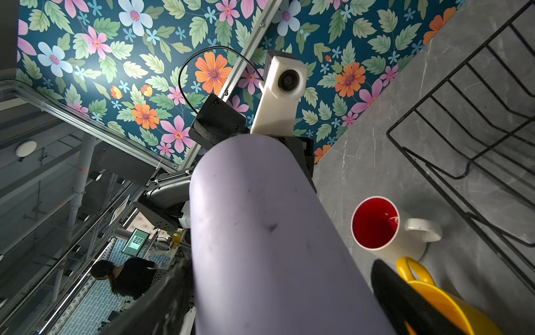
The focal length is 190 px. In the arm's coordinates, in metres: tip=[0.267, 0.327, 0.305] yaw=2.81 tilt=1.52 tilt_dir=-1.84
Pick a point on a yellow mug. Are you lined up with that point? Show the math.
Yellow mug: pixel (467, 318)
Going straight down, the gripper lands: below the picture
Gap right in the picture ≈ 0.024 m
Gap up in the picture ≈ 0.018 m
Picture right, in the arm's axes = (cos(yaw), sin(yaw)) = (cos(2.81), sin(2.81)) = (-0.946, 0.326)
Picture up, in the arm's axes = (-sin(yaw), cos(yaw)) = (-0.326, -0.946)
Move = gap right × picture right + gap up × picture up = 0.024 × (-0.946, 0.326) + 0.018 × (-0.326, -0.946) = (-0.029, -0.009) m
Target = tip + move = (0.267, 0.327) + (-0.029, -0.009) = (0.238, 0.318) m
Length of the move = √((-0.029)² + (-0.009)²) = 0.030 m
Lined up (within 0.02 m)? 0.030 ≥ 0.02, so no
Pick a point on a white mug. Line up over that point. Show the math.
White mug: pixel (409, 233)
Going straight down, the gripper lands: below the picture
Gap right in the picture ≈ 0.018 m
Gap up in the picture ≈ 0.125 m
Picture right, in the arm's axes = (cos(yaw), sin(yaw)) = (cos(2.81), sin(2.81)) = (-0.946, 0.326)
Picture up, in the arm's axes = (-sin(yaw), cos(yaw)) = (-0.326, -0.946)
Move = gap right × picture right + gap up × picture up = 0.018 × (-0.946, 0.326) + 0.125 × (-0.326, -0.946) = (-0.058, -0.112) m
Target = tip + move = (0.267, 0.327) + (-0.058, -0.112) = (0.209, 0.215) m
Length of the move = √((-0.058)² + (-0.112)²) = 0.126 m
Lined up before the move (within 0.02 m)? 0.126 ≥ 0.02, so no
